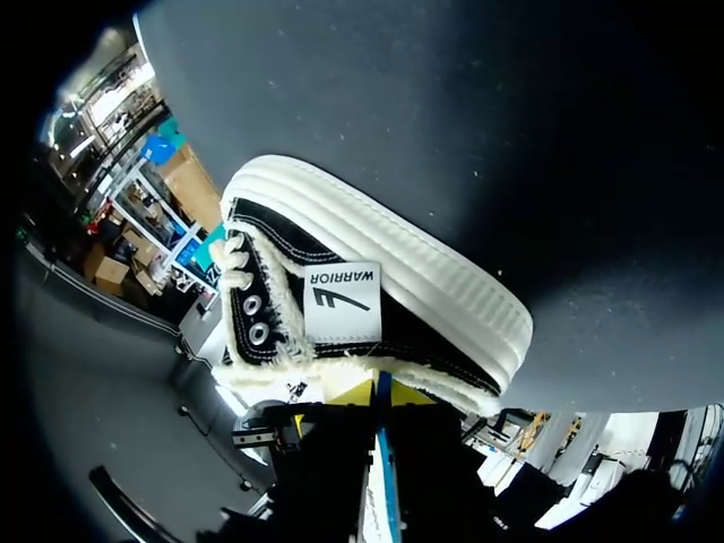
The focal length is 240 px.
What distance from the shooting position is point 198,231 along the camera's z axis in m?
2.14

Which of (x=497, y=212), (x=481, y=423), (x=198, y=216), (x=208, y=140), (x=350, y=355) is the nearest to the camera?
(x=497, y=212)

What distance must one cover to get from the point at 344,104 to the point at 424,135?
0.04 metres

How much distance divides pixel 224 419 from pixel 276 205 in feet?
12.79

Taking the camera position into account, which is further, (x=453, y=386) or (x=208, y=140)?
(x=208, y=140)

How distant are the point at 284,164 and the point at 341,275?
0.287 ft

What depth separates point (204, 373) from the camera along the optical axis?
9.299ft

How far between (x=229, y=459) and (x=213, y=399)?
96.6 cm

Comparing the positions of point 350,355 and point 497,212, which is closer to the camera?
point 497,212

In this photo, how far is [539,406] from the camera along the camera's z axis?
18.1cm

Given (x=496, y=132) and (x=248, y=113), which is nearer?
(x=496, y=132)

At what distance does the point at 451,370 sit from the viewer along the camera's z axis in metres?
0.09

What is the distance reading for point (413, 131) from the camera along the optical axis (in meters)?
0.07

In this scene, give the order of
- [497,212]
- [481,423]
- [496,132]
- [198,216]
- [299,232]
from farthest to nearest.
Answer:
[481,423] > [198,216] > [299,232] > [497,212] > [496,132]

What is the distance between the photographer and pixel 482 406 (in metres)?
0.10

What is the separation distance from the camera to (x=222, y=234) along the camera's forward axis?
1.501 feet

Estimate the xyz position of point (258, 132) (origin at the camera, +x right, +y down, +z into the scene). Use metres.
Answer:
(-0.083, -0.108, 0.124)

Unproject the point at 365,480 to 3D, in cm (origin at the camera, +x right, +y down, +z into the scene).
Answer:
(-0.3, 5.3, 5.0)

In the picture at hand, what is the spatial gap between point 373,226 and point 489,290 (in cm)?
6.0

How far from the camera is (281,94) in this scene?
0.266 feet

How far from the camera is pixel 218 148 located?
0.20 m

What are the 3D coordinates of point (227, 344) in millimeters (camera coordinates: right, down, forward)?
(-75, 28, 101)

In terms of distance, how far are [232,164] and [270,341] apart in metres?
0.24
